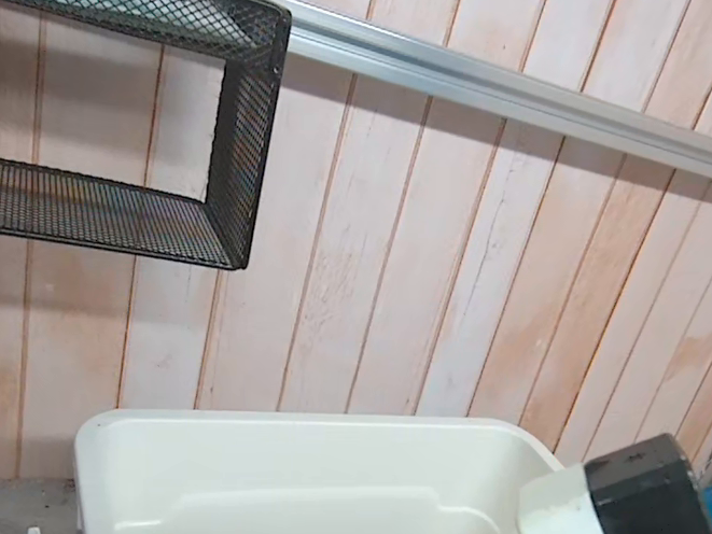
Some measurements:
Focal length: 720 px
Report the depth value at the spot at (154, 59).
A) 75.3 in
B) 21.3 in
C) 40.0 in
B
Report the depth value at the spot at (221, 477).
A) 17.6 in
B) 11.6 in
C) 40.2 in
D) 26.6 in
A
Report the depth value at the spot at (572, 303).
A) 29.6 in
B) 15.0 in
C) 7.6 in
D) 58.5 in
A
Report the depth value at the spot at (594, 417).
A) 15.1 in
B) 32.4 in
B
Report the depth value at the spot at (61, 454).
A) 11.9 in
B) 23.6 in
B
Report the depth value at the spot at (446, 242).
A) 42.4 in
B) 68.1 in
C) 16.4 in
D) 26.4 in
D
